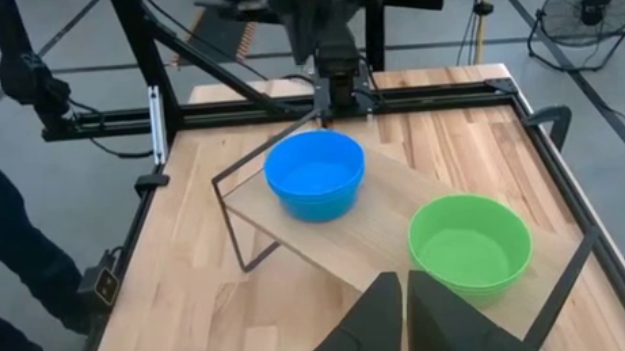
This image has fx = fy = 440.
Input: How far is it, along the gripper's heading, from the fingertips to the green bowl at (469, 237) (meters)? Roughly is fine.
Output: about 0.35 meters
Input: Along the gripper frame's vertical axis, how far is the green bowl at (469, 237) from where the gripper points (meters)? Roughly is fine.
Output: down by 0.14 meters
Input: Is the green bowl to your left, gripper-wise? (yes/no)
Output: no
